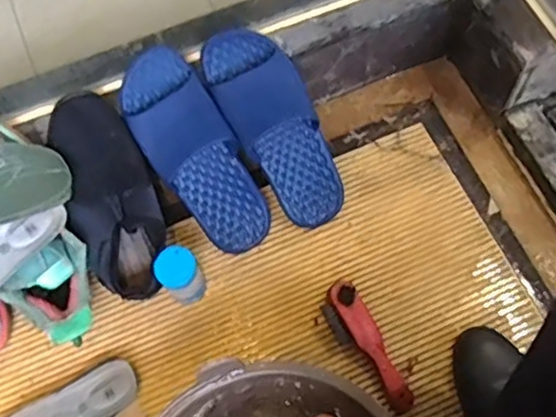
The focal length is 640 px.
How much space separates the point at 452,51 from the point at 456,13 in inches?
3.00

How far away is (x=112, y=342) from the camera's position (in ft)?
2.677

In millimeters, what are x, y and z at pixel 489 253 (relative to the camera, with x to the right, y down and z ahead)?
(281, 60, 843)

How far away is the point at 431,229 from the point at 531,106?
228 millimetres

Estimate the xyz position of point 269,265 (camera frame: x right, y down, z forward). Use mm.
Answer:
(-11, 76, 851)

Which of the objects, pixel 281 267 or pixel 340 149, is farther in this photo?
pixel 340 149

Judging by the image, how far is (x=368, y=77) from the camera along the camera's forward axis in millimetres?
945

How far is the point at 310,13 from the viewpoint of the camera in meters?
0.832

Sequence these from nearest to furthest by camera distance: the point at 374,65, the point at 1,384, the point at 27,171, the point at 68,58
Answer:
the point at 27,171 < the point at 1,384 < the point at 374,65 < the point at 68,58

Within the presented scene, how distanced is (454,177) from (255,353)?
366 mm

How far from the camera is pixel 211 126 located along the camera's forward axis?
2.573ft

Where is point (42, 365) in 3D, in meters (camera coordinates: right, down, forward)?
(-0.299, 0.199, 0.817)

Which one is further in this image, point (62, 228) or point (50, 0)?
point (50, 0)

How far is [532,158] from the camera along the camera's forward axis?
86.8 centimetres

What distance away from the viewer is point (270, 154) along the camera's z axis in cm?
83.2

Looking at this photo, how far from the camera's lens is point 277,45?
818 millimetres

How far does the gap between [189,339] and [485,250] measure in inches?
15.96

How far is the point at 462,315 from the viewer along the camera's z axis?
2.667 ft

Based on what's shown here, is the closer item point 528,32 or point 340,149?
point 528,32

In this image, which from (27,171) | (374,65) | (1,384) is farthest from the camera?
(374,65)

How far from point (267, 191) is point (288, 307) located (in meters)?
0.157

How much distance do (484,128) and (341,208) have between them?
0.822 feet

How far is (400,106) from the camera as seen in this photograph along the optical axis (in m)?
0.948
